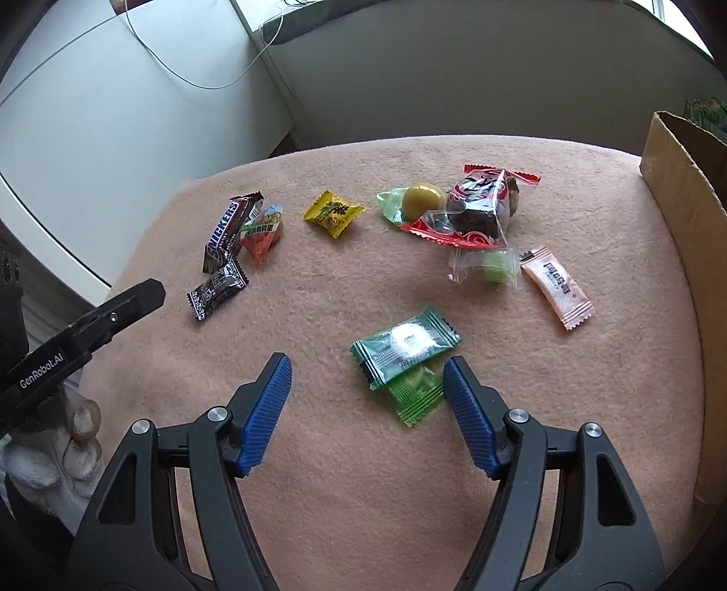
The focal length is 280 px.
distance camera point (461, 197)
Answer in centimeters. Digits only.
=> 13.3
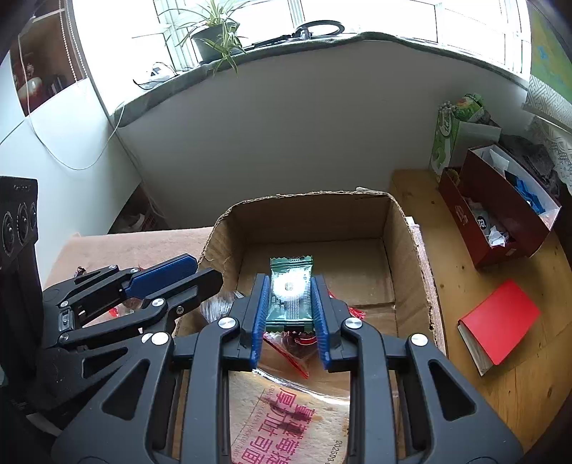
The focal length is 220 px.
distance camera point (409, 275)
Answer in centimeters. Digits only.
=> 14.9
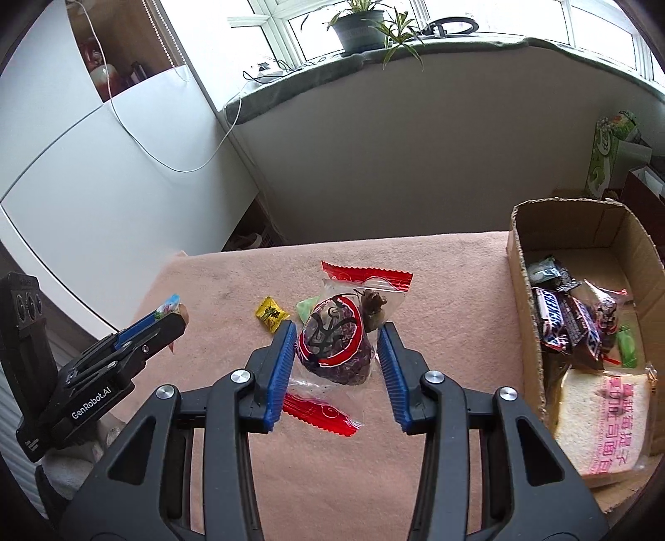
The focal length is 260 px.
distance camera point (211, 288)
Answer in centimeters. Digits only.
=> 35.8
